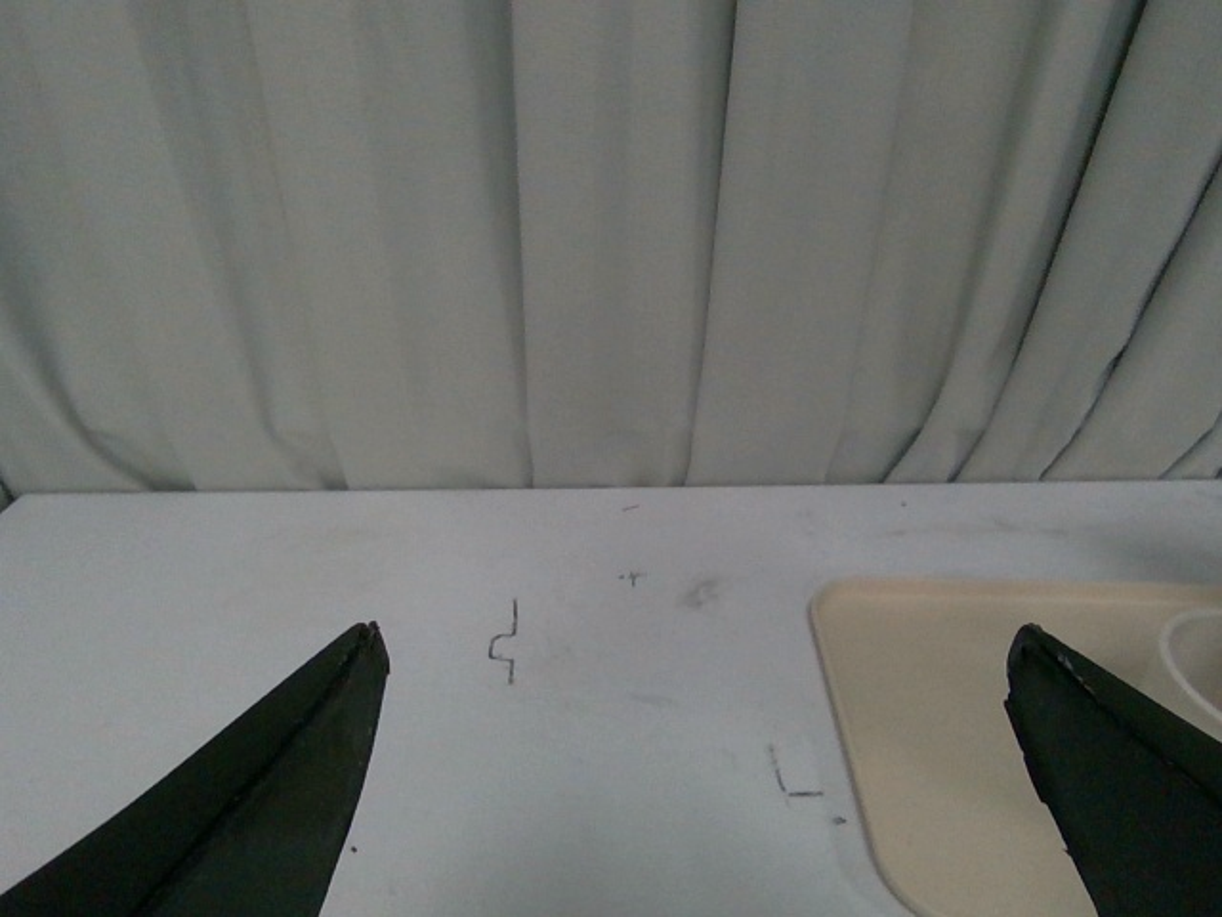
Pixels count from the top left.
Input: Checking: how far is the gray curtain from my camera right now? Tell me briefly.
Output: Roughly 47.5cm from the viewpoint.
